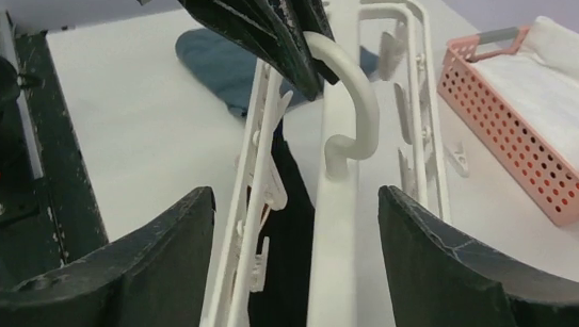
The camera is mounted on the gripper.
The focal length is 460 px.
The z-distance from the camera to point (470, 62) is 27 inches.
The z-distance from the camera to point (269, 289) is 19 inches.
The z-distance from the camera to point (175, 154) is 23 inches.
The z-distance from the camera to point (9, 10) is 29 inches.
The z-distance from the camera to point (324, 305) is 9 inches.
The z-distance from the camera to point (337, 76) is 8 inches.
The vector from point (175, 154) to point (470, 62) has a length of 18 inches.
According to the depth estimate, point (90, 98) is 25 inches from the camera.
